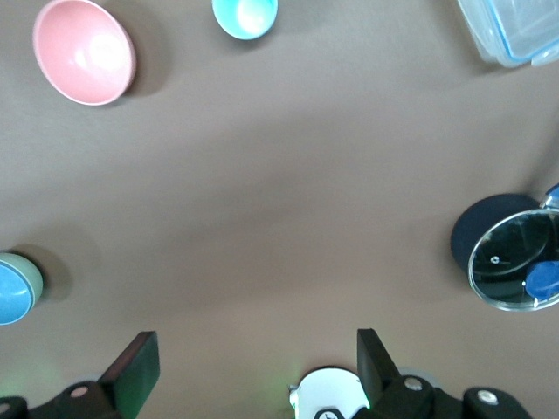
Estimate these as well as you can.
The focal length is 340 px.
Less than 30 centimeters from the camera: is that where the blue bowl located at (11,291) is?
no
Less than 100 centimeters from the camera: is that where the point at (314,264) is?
yes
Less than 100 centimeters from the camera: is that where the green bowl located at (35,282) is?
yes
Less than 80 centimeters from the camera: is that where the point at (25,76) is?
yes
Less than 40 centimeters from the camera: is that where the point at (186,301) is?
no
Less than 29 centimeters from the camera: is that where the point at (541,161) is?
no
